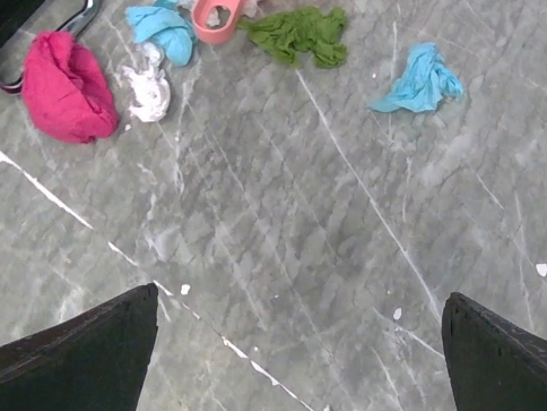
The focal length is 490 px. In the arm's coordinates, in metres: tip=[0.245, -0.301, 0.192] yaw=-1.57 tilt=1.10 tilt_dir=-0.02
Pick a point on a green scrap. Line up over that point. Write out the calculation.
Green scrap: at (294, 32)
Going straight down, the gripper lands at: (296, 326)
Gap right in the picture ≈ -0.006 m
Gap up in the picture ≈ 0.203 m
Picture right, in the arm's axes = (cos(yaw), sin(yaw)) = (cos(-1.57), sin(-1.57)) = (0.001, -1.000)
Picture up, in the arm's axes = (-sin(yaw), cos(yaw)) = (1.000, 0.001)
Move = gap right × picture right + gap up × picture up = -0.006 × (0.001, -1.000) + 0.203 × (1.000, 0.001) = (0.203, 0.006) m
New position = tip + move = (0.245, -0.301) + (0.203, 0.006) = (0.448, -0.295) m
Length of the move = √(0.203² + 0.006²) = 0.203 m
Lined up before moving (within 0.02 m)? 0.203 ≥ 0.02, so no
